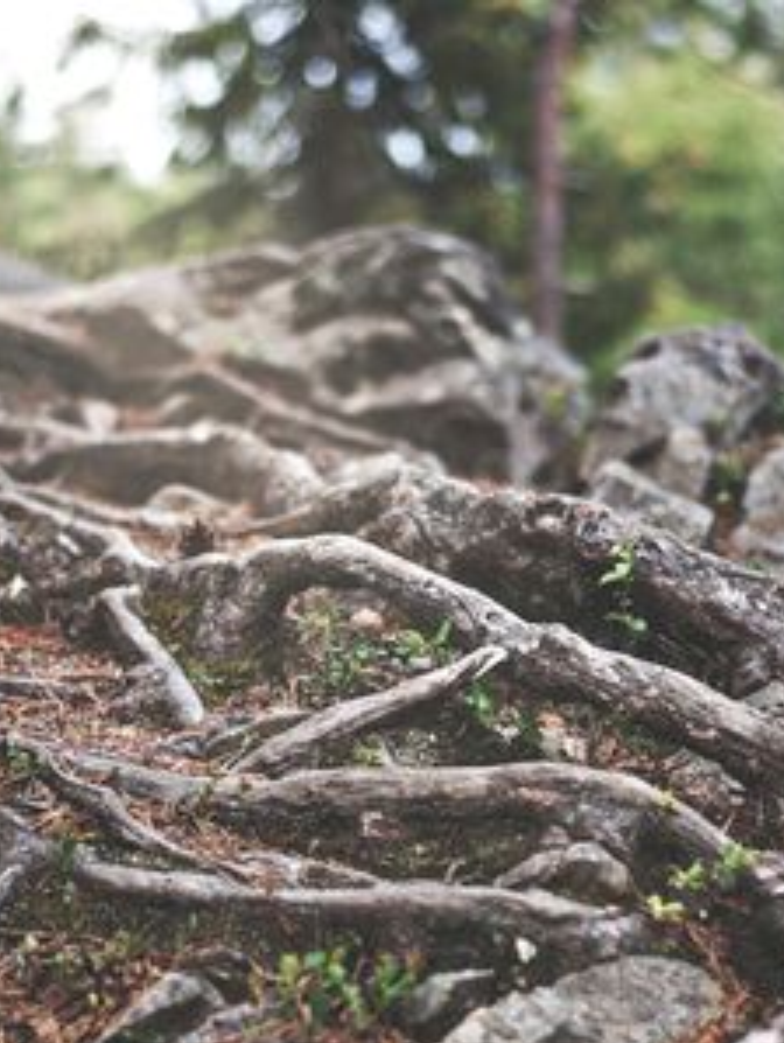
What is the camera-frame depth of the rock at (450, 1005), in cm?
299.6
